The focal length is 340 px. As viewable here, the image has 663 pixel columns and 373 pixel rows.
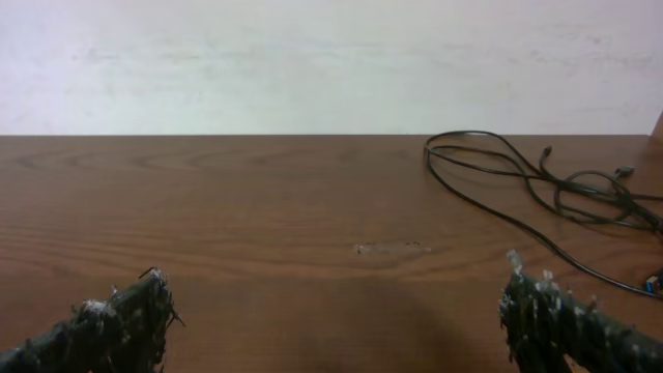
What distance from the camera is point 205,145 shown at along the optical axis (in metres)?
0.588

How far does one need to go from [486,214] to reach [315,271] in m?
0.223

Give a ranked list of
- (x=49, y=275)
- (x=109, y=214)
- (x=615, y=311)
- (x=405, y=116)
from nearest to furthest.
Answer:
(x=615, y=311)
(x=49, y=275)
(x=109, y=214)
(x=405, y=116)

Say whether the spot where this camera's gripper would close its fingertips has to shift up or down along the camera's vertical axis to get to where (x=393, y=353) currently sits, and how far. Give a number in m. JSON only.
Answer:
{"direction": "down", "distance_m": 0.095}

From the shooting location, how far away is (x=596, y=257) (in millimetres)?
342

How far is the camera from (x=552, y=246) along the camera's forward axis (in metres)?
0.356

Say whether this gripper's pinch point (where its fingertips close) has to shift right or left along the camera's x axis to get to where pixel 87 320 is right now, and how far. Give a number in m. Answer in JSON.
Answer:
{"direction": "left", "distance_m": 0.053}

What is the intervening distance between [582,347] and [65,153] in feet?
2.339

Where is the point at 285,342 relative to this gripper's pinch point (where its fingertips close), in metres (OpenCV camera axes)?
(-0.034, 0.091, 0.173)

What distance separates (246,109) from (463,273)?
44.9 centimetres

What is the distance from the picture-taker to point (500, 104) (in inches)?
22.93

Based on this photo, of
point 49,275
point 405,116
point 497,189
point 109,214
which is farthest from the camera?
point 405,116

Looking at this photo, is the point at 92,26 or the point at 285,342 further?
the point at 92,26

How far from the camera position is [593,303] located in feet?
0.965

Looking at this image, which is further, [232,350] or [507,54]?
[507,54]

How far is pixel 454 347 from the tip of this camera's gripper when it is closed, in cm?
21.5

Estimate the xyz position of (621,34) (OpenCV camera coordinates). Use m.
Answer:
(0.457, -0.235, 0.521)

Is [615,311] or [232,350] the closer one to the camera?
[232,350]

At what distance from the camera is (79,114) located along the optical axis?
24.18 inches

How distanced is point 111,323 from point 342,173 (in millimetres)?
434

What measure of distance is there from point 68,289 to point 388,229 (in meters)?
0.326

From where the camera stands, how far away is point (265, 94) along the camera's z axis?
58.7cm

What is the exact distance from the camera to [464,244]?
363 millimetres

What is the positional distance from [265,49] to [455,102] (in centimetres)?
33.4

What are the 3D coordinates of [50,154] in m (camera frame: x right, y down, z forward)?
(-0.472, -0.051, 0.565)

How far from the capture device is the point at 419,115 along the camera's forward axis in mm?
598

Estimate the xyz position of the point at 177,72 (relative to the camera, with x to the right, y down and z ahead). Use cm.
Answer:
(-25.8, -19.3, 57.1)
